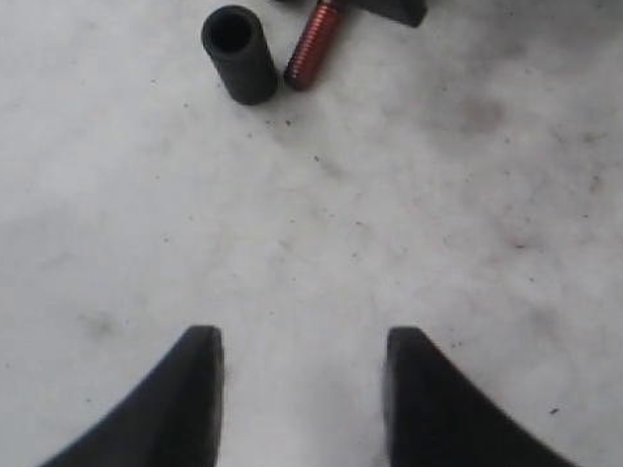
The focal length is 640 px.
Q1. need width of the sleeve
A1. 0.017 metres

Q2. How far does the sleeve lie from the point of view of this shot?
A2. 0.182 metres

